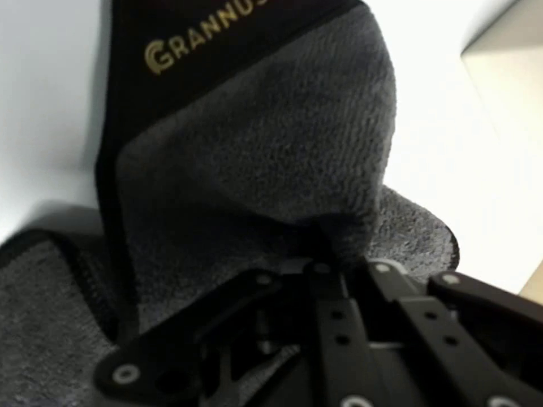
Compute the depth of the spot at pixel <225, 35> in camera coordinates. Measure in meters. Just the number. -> 0.150
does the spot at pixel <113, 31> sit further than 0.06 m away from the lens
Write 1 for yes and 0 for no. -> 1
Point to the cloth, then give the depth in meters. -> <253, 141>, 0.144 m
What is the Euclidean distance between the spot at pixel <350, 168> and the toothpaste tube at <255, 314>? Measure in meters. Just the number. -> Not in frame
